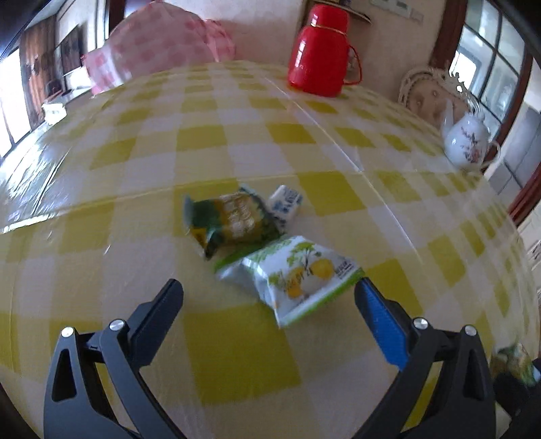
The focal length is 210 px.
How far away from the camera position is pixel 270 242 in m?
0.13

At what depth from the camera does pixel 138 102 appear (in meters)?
0.28

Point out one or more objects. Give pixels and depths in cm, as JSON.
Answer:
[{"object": "red flask", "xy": [319, 50], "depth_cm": 32.1}, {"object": "checked table", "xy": [142, 216], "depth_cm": 14.0}]

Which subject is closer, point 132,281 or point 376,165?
point 132,281

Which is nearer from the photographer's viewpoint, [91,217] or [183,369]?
[183,369]

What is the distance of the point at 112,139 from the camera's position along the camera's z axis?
0.20m

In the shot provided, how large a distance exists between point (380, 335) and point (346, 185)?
6.10 inches

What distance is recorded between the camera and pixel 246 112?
0.903 ft

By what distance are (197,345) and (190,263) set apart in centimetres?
5.3

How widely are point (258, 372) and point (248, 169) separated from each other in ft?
0.54

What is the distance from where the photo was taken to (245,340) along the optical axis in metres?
0.10

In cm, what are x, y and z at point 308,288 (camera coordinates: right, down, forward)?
(1.9, 3.2, 9.5)

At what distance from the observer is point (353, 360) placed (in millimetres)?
99

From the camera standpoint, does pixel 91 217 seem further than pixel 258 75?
No

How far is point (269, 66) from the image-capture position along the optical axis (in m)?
0.57

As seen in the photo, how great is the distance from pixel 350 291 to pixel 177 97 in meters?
0.40

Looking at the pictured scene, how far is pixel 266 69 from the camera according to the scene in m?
0.52

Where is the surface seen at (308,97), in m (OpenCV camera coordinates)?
(0.079, -0.256, 0.369)
